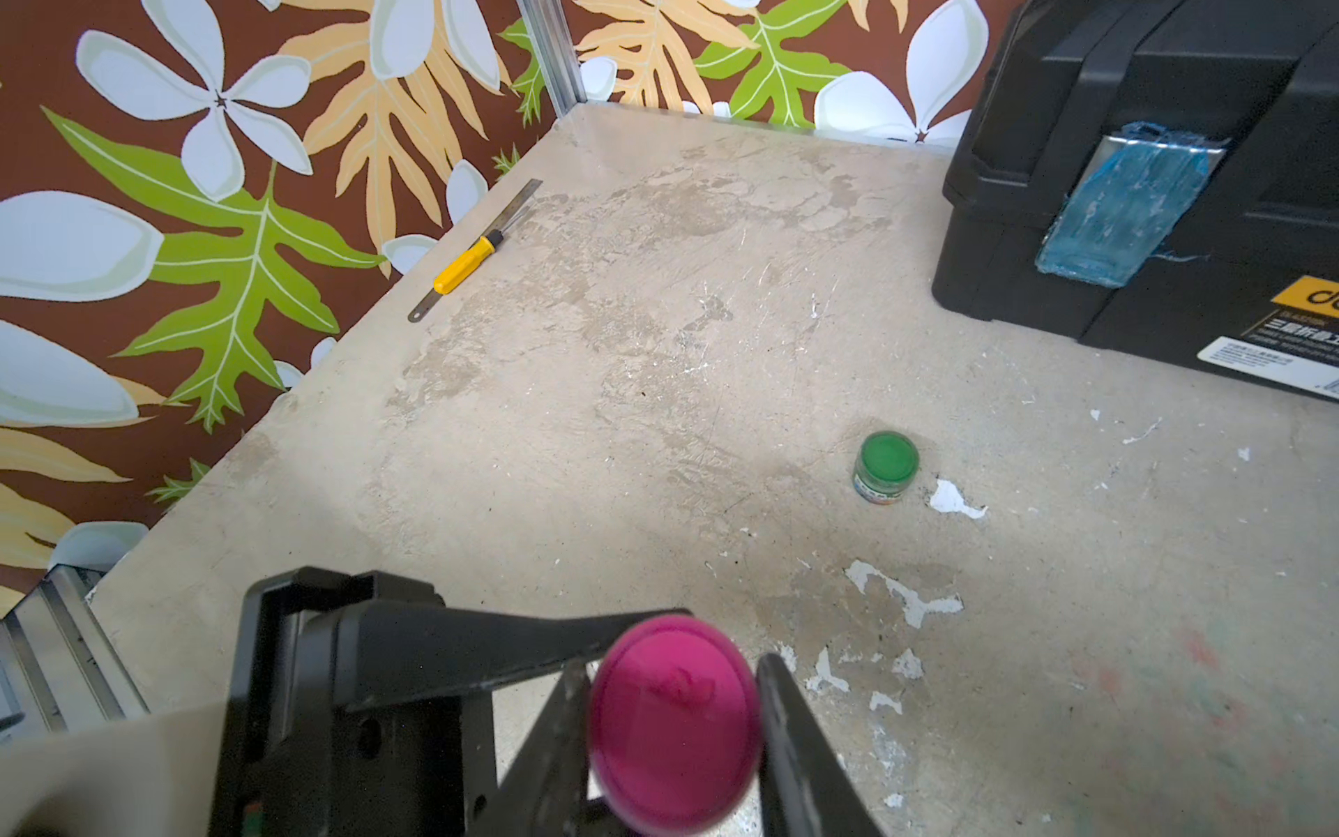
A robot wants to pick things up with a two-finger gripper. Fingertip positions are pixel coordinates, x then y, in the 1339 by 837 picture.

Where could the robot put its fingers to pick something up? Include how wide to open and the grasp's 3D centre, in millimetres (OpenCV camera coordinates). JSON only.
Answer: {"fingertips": [[838, 459], [925, 497]], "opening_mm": 55, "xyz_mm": [137, 36, 301]}

